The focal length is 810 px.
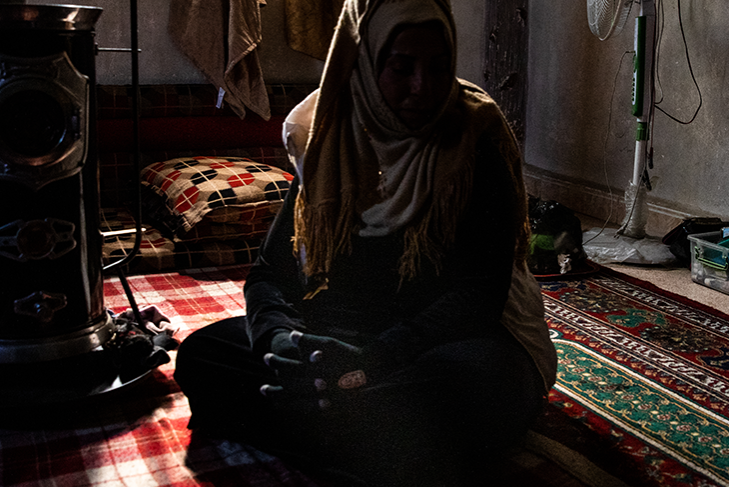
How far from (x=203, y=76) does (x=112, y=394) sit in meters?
2.44

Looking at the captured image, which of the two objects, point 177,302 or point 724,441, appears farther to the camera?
point 177,302

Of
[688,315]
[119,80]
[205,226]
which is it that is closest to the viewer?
[688,315]

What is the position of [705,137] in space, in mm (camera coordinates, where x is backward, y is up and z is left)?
(-3648, 480, -1538)

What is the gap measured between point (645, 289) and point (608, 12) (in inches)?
47.2

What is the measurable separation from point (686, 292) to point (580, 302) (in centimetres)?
47

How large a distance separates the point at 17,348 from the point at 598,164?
3.24 meters

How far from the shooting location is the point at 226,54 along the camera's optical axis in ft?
13.3

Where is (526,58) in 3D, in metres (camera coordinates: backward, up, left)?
(-4.86, 1.12, -0.98)

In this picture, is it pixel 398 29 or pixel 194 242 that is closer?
pixel 398 29

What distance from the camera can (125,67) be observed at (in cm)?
401

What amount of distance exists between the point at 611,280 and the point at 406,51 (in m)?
2.03

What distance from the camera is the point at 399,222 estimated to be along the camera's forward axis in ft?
5.64

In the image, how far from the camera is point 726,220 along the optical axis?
358 cm

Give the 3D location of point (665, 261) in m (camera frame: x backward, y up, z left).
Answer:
(-3.53, -0.07, -1.30)

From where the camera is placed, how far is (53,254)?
204 cm

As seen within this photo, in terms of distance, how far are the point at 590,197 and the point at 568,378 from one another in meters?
2.27

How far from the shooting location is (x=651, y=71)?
11.6ft

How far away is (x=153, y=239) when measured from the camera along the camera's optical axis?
3.50 metres

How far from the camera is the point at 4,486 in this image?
1715mm

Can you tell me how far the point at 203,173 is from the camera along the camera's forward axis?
3.61 m

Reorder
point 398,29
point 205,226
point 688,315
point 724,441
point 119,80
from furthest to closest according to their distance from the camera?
point 119,80 > point 205,226 > point 688,315 > point 724,441 > point 398,29

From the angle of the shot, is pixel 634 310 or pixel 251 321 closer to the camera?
pixel 251 321
